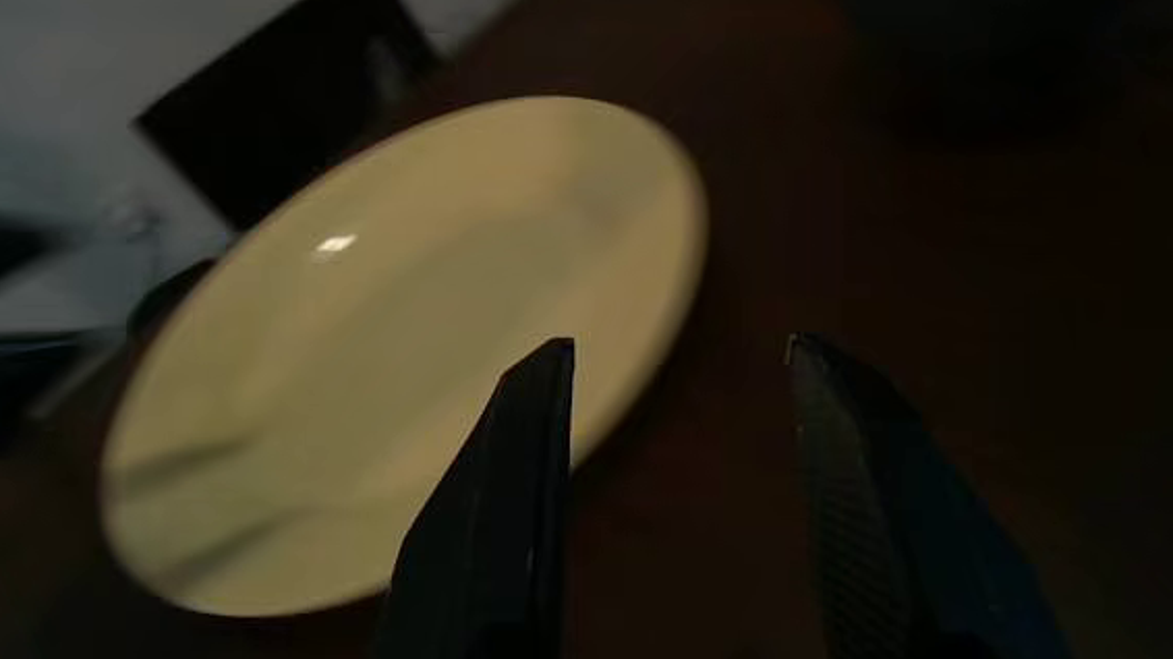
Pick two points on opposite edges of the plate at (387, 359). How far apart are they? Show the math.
Physical size ≈ 20.4 cm
Endpoints: (110, 539), (691, 163)
Size in pixels = √((691 − 110)² + (539 − 163)²) = 692 px
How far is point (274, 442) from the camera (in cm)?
26.1
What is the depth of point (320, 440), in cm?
25.3
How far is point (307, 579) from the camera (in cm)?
19.9
